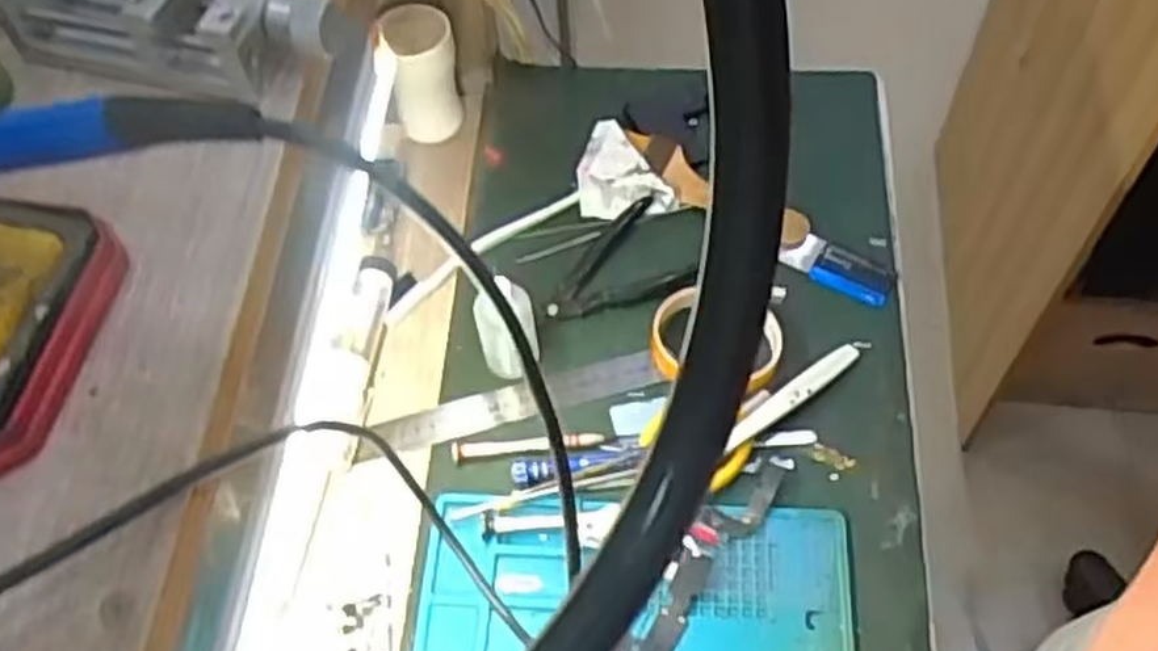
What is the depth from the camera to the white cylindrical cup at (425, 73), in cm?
73.0
